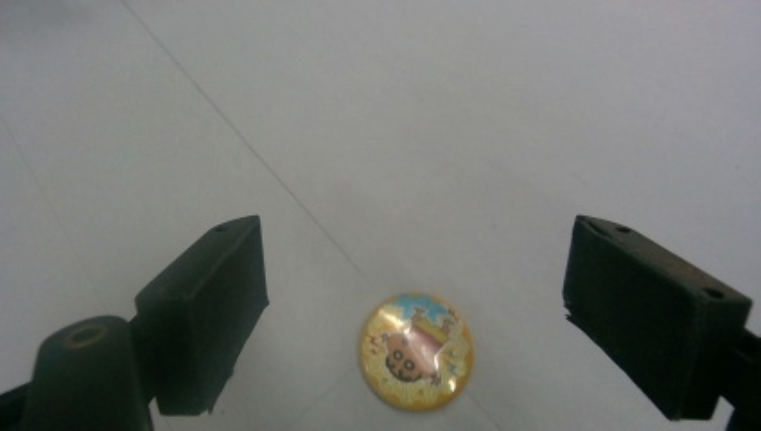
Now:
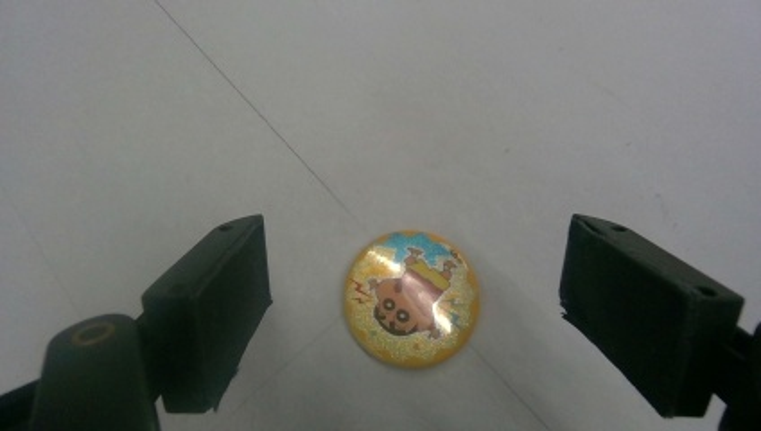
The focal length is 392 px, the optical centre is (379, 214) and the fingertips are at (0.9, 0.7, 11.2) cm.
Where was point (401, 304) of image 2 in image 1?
[407, 355]
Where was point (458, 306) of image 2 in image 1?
[455, 357]
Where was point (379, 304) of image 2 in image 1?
[390, 354]
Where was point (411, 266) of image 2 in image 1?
[416, 322]
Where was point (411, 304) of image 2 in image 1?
[416, 355]
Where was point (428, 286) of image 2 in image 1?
[430, 340]
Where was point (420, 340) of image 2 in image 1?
[424, 386]
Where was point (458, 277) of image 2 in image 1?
[455, 332]
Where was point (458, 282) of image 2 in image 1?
[455, 337]
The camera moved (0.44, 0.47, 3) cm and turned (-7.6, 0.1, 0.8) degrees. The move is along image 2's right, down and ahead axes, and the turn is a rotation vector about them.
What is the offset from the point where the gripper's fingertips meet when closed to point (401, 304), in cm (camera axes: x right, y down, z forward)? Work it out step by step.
Same point in image 1: (407, 355)
Lens distortion: small
Without the rotation = (407, 355) rotated by (7.6, -0.1, -0.8) degrees = (407, 298)
Parallax in x = 407 − 401 = 6 px, too small to triangulate
Depth ≈ 12.4 cm
Right of the camera = (x − centre x) × depth ÷ focal length = (401 − 379) × 12.4 ÷ 392 = 0.7 cm
Down from the camera = (y − centre y) × depth ÷ focal length = (304 − 214) × 12.4 ÷ 392 = 2.8 cm
From the fingertips = (right, down, depth) − fingertips = (0.7, 2.8, 12.4) − (0.9, 0.7, 11.2) = (-0.2, 2.1, 1.2) cm
Between the fingers? no
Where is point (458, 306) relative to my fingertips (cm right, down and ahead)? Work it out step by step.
Same point in image 1: (455, 357)
Lens distortion: small
Without the rotation = (455, 357) rotated by (7.6, -0.1, -0.8) degrees = (453, 299)
Parallax in y = 299 − 306 = -7 px, too small to triangulate
Depth ≈ 12.5 cm
Right of the camera = (x − centre x) × depth ÷ focal length = (458 − 379) × 12.5 ÷ 392 = 2.5 cm
Down from the camera = (y − centre y) × depth ÷ focal length = (306 − 214) × 12.5 ÷ 392 = 2.9 cm
From the fingertips = (right, down, depth) − fingertips = (2.5, 2.9, 12.5) − (0.9, 0.7, 11.2) = (1.6, 2.2, 1.3) cm
Between the fingers? no
